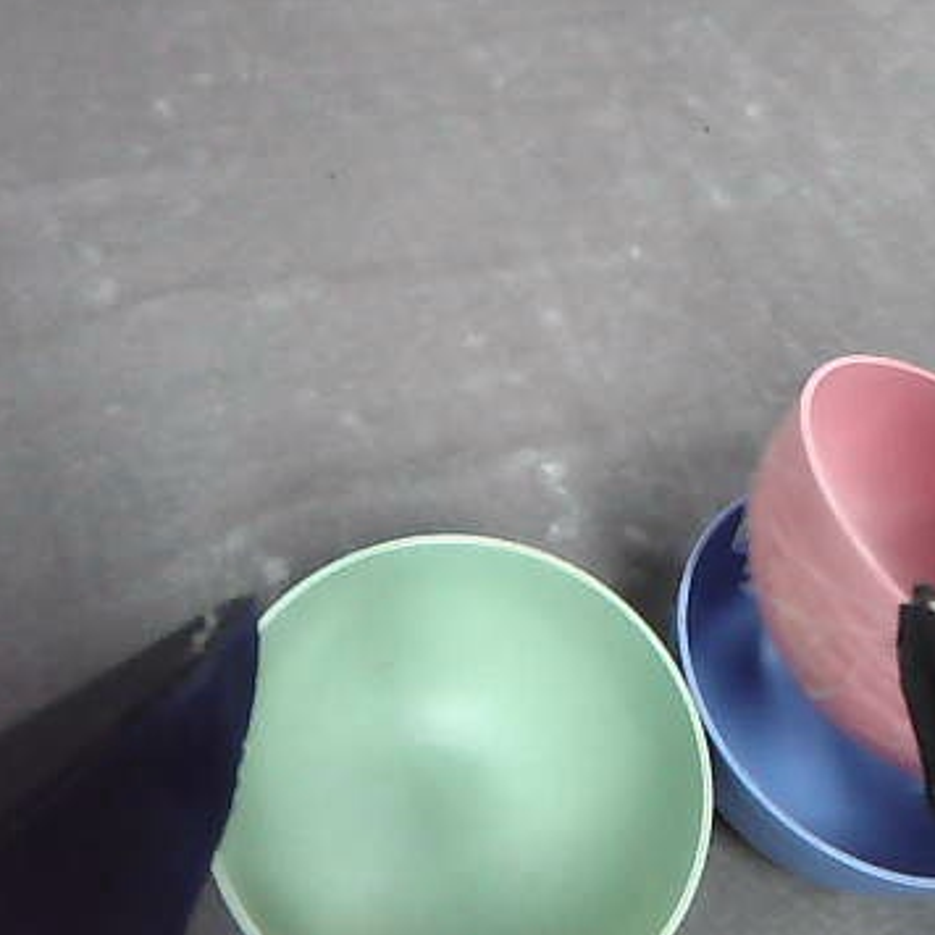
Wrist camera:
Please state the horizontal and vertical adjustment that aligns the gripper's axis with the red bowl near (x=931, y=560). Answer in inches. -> right 5.1 in / down 5.7 in
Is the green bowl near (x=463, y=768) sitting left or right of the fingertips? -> left
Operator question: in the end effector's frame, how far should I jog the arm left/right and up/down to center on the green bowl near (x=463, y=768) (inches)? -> left 1.6 in / down 7.9 in
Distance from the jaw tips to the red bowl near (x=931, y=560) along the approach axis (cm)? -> 28.0 cm
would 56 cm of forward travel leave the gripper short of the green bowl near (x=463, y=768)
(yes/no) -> no
